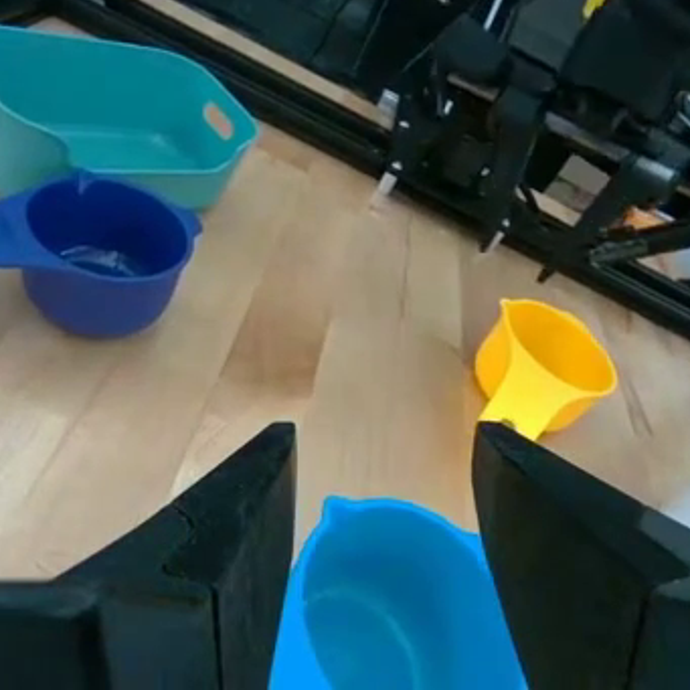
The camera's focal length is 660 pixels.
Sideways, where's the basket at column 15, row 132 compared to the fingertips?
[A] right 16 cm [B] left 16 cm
[B] left 16 cm
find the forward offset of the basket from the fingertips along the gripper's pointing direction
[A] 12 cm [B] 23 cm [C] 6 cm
[B] 23 cm
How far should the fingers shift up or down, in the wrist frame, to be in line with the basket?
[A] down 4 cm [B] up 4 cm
[B] up 4 cm
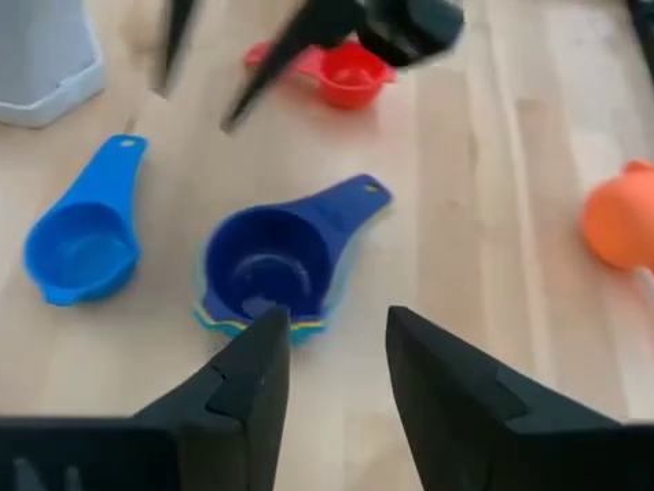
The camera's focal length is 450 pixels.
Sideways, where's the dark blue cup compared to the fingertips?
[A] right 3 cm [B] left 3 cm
[B] left 3 cm
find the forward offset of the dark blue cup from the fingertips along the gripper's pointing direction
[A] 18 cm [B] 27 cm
[A] 18 cm
